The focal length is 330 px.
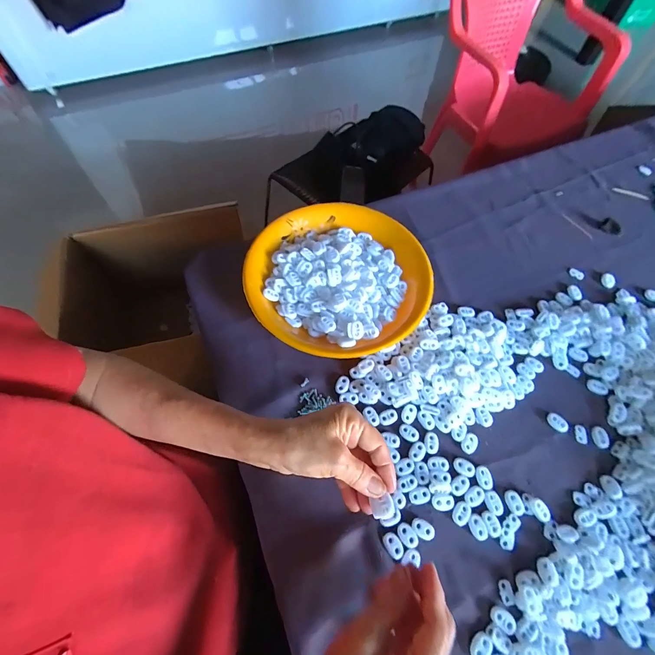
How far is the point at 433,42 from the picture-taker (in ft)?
7.139

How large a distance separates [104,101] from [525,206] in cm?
221.9

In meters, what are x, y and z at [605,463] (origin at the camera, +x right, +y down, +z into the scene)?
(0.310, 0.152, 0.367)

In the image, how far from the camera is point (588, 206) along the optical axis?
576 mm

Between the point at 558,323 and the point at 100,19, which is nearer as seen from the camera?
the point at 558,323

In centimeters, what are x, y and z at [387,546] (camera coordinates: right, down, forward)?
(5.9, 21.4, 32.1)

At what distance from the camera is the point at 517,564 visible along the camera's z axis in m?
0.323

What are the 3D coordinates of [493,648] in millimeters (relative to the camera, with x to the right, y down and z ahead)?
(146, 282, 289)

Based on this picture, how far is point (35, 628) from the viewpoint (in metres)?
0.176

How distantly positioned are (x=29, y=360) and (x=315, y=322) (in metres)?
0.263

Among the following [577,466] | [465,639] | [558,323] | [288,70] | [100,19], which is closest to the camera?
[465,639]

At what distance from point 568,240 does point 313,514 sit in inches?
21.75

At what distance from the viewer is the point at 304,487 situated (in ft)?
1.137

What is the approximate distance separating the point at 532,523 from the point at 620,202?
0.566m

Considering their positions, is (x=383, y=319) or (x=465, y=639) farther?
(x=383, y=319)

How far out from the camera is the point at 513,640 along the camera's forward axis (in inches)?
11.56

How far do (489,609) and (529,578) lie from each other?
0.162ft

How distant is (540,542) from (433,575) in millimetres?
162

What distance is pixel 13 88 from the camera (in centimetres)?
179.8

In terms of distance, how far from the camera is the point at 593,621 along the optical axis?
0.302 m

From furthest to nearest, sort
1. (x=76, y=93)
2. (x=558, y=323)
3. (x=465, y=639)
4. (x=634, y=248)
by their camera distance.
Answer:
(x=76, y=93), (x=634, y=248), (x=558, y=323), (x=465, y=639)

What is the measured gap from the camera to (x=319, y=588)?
1.009 ft

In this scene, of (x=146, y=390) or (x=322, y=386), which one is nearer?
(x=146, y=390)
